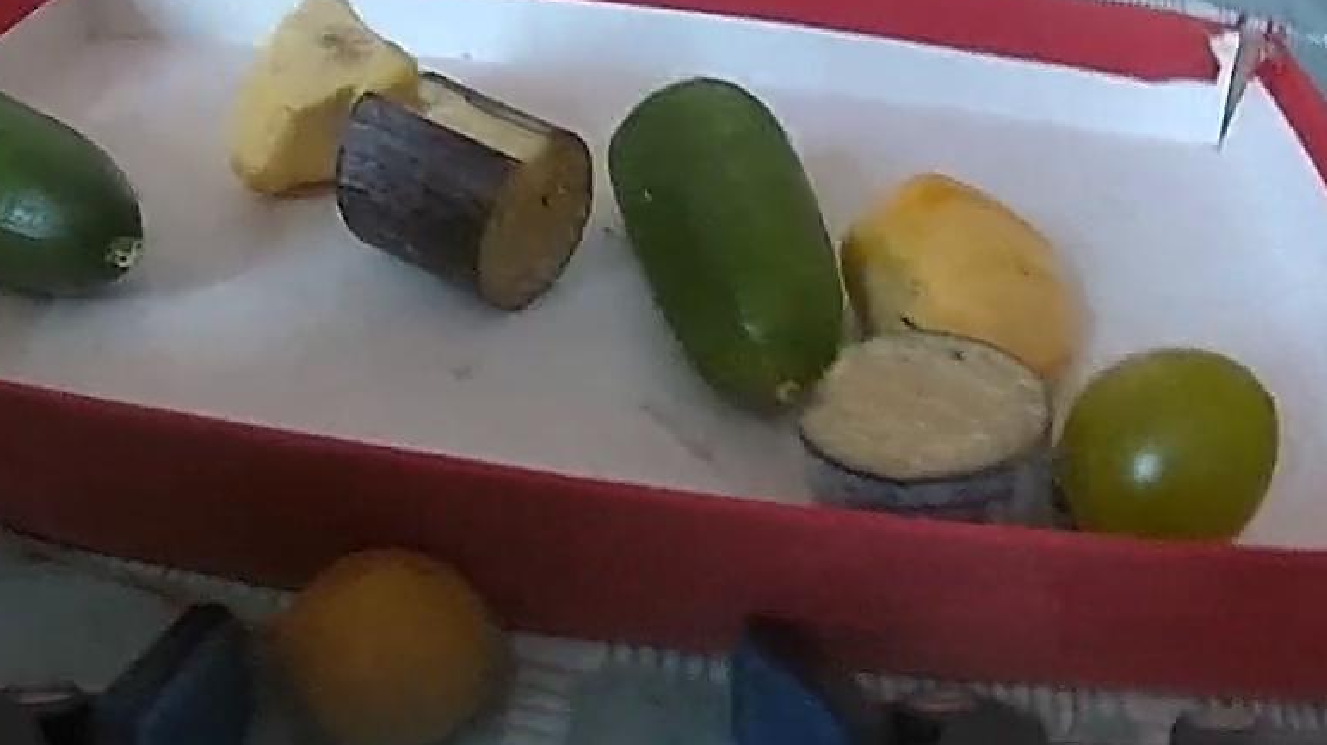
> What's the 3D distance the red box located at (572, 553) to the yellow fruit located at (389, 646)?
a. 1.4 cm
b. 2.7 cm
b. 2.7 cm
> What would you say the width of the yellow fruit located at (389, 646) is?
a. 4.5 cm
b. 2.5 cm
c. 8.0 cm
b. 2.5 cm
